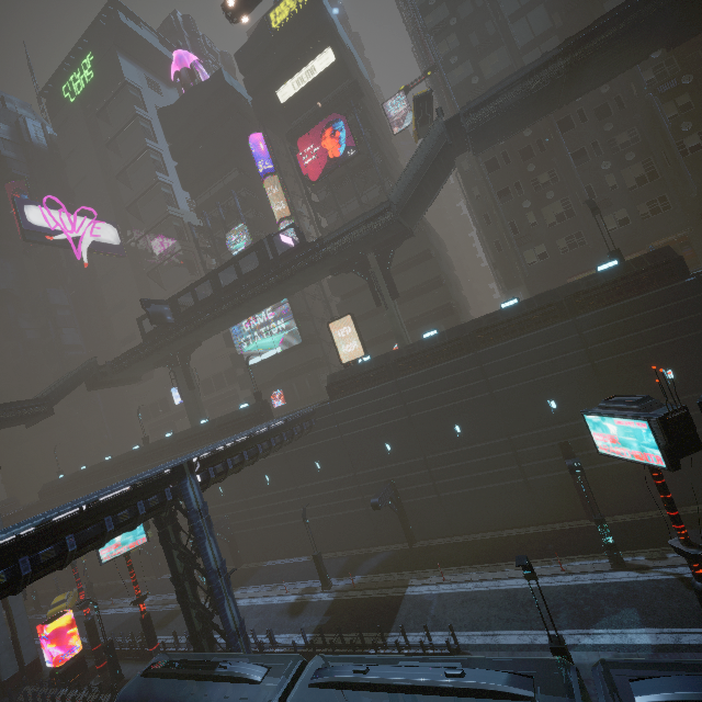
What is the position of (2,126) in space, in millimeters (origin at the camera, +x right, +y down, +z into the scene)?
(-67407, -43416, 67938)

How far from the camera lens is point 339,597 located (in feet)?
75.2

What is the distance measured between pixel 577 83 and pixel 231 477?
41.1 m

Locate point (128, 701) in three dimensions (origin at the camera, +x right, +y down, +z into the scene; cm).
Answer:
(-868, 1370, 1372)

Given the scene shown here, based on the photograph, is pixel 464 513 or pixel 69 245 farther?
pixel 69 245

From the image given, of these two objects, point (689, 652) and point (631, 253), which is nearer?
point (689, 652)

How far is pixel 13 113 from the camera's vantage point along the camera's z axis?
70.9 m

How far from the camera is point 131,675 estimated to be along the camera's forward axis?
22672 millimetres

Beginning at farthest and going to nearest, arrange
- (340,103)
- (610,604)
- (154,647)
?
(340,103), (154,647), (610,604)

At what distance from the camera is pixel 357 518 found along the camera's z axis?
28219 mm

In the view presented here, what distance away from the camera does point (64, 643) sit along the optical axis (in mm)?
27969

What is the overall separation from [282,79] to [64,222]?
1546 inches

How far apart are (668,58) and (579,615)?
37485mm

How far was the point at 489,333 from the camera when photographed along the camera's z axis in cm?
2380

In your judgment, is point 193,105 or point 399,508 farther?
point 193,105

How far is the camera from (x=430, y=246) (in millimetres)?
36031

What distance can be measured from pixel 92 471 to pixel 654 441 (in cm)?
5451

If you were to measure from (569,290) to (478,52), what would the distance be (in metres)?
25.8

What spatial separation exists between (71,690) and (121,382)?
101ft

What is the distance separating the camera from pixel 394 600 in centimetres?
2067

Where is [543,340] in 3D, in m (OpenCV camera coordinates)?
(12.02, -0.65, 21.92)

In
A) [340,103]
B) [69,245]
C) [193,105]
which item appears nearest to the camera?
[340,103]

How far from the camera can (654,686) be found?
716 cm
